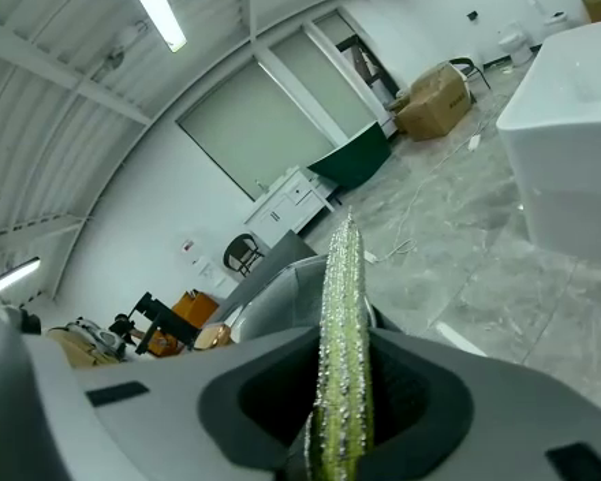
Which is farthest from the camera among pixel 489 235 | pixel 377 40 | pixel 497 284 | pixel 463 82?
pixel 377 40

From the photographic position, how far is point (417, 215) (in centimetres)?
137.4

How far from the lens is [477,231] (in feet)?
2.825

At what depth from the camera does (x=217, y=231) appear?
3166mm

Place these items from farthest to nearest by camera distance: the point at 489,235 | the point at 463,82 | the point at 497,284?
the point at 463,82 > the point at 489,235 > the point at 497,284

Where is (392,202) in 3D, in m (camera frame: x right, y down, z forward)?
(0.860, -0.352, 1.770)

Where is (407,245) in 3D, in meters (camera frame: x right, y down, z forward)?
(0.714, 0.039, 1.252)

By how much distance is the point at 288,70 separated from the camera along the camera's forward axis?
2695 mm

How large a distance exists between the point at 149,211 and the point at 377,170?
3.500 metres

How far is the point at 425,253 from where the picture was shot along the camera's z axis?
108.3 cm

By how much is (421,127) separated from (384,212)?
1369mm

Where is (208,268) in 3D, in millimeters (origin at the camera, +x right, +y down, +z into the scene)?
(-1338, 409, 2938)

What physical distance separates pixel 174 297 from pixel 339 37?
17.878 feet

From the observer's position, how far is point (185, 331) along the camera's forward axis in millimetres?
518

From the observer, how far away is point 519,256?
595mm

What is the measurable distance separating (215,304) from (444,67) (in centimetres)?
475.4

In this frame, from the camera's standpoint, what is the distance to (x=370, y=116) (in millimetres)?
3143

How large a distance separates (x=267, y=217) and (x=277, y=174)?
876 mm

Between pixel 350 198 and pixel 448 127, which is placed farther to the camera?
pixel 350 198

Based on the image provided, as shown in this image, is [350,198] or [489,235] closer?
[489,235]

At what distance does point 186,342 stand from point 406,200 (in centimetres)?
178.8

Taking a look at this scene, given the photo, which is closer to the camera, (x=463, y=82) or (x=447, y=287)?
(x=447, y=287)

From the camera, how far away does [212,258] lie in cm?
322.3
